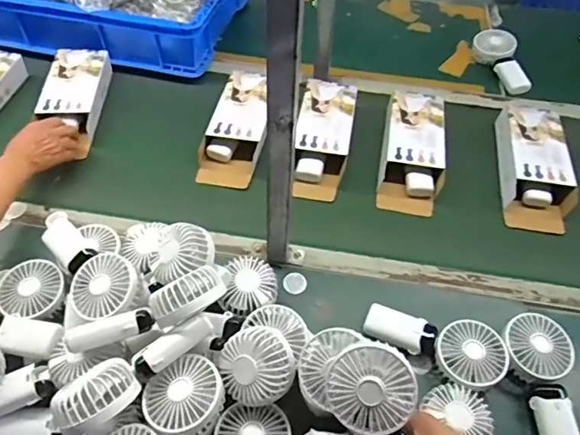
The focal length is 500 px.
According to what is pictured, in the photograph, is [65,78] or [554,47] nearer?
[65,78]

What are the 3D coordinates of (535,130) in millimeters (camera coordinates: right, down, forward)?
(437, -156, 878)

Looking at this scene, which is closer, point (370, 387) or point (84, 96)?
point (370, 387)

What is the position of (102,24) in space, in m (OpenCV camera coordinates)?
(-0.359, -0.370, 0.941)

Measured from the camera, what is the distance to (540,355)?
632mm

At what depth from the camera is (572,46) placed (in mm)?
1079

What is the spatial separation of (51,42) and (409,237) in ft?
2.617

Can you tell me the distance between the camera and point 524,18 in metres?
1.116

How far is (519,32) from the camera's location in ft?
3.752

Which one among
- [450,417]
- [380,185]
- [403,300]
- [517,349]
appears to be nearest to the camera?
[450,417]

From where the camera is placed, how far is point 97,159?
2.892 feet

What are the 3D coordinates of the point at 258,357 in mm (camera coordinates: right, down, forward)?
(-35, 160, 571)

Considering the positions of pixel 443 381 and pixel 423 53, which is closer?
pixel 443 381

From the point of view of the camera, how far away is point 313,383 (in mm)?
550

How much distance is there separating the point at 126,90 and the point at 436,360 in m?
0.735

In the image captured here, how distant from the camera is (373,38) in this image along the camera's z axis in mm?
1178

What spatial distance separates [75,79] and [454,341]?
787 millimetres

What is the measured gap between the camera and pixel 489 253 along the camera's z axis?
82.5 centimetres

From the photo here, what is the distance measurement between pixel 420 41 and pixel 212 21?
1.574ft

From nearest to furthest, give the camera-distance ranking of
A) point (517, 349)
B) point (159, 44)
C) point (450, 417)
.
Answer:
1. point (450, 417)
2. point (517, 349)
3. point (159, 44)

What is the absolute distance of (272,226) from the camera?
0.685 meters

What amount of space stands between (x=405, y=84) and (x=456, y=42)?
0.274 meters

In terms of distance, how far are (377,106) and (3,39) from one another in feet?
2.539
